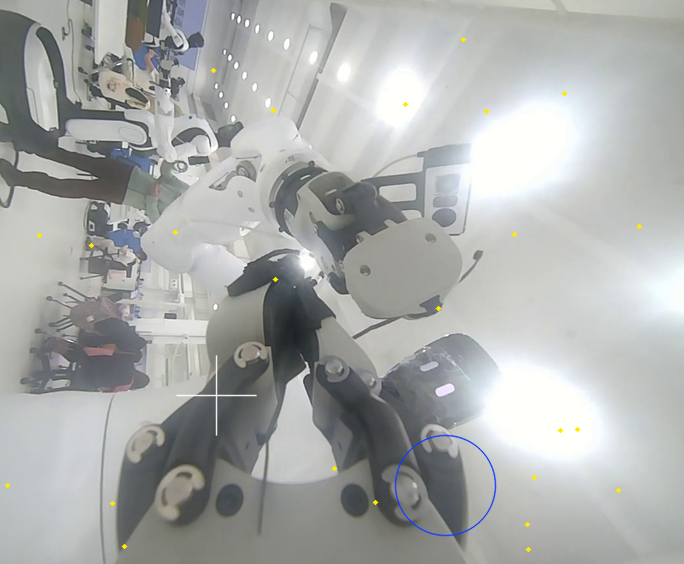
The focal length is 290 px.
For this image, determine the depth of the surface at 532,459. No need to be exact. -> About 481 cm.
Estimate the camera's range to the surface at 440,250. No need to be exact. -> It's 16 cm away.
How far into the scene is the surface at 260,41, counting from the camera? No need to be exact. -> Roughly 774 cm from the viewpoint.
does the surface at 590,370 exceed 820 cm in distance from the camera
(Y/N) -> N.
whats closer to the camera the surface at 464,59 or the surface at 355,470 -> It's the surface at 355,470.
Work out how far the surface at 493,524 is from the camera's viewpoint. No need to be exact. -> Around 495 cm.
